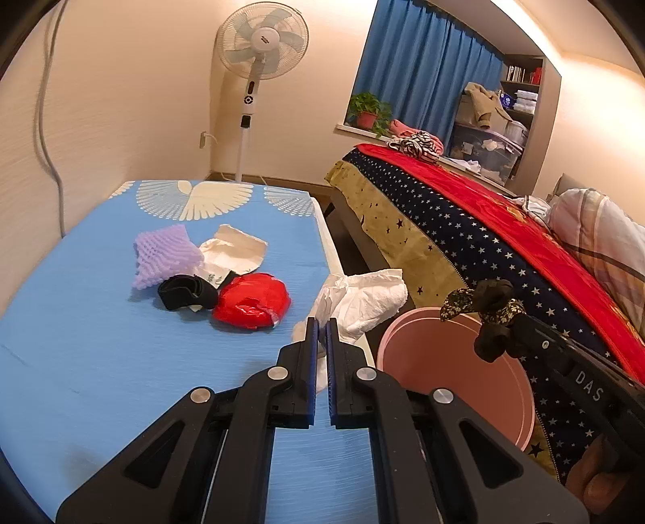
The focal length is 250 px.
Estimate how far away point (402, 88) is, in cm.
177.4
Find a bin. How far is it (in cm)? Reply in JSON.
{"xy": [455, 374], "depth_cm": 34.6}
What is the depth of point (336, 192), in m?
1.172
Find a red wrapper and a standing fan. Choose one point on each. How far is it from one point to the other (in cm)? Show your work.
Red wrapper: at (251, 300), depth ≈ 23.0 cm
Standing fan: at (258, 60), depth ≈ 86.4 cm
Difference in the image plane ≈ 103.4 cm
Depth difference = 86.4 - 23.0 = 63.4 cm
Total distance = √(difference in the image plane² + depth difference²) = √(103.4² + 63.4²) = 121.3 cm
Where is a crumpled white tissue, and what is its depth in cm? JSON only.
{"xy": [363, 298], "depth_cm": 14.7}
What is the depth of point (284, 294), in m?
0.263
